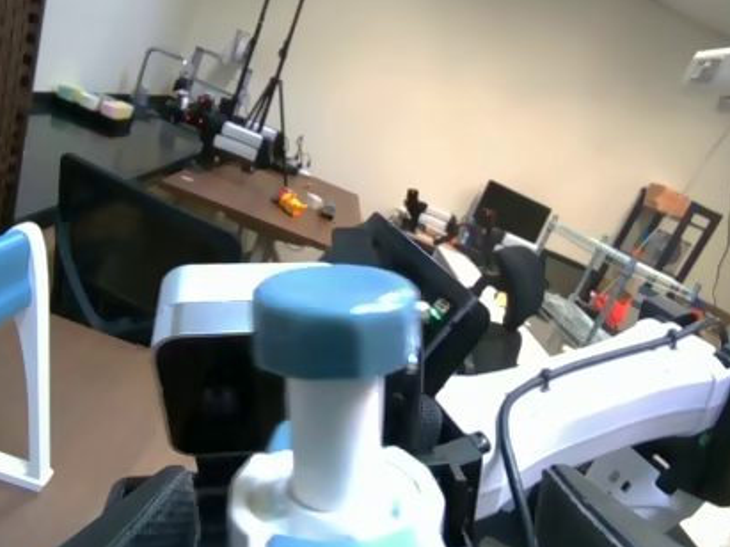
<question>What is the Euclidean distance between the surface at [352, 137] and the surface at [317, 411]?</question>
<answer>Around 12.7 feet</answer>
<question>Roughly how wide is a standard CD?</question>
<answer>About 12 cm</answer>
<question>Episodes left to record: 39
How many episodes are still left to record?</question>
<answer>39 episodes</answer>
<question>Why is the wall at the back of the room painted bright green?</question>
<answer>The back wall isn't green; it's a plain cream or beige colour.</answer>
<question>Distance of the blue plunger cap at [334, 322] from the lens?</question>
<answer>Around 0.2 feet</answer>
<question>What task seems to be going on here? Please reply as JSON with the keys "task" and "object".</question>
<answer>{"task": "gripping or handling an object", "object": "white item with a round blue top"}</answer>
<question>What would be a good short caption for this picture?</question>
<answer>Tilted view of a robotics lab</answer>
